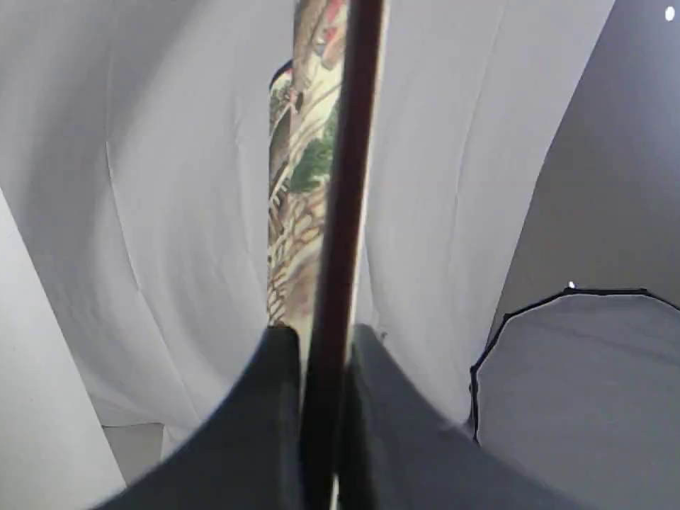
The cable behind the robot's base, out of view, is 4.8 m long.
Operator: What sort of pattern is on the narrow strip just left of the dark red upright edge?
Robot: It has a colourful printed or painted picture with green, cream, brown and red patches.
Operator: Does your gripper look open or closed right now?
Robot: Closed, or nearly closed
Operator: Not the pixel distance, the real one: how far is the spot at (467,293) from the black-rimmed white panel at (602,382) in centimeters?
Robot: About 114 cm, straight-line.
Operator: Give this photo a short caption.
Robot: A thin, dark-edged object stands upright in front of pale draped fabric, seen from your wrist camera.
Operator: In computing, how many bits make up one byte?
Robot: Eight bits
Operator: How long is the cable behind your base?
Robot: The cable behind the base is 4.8 m long.
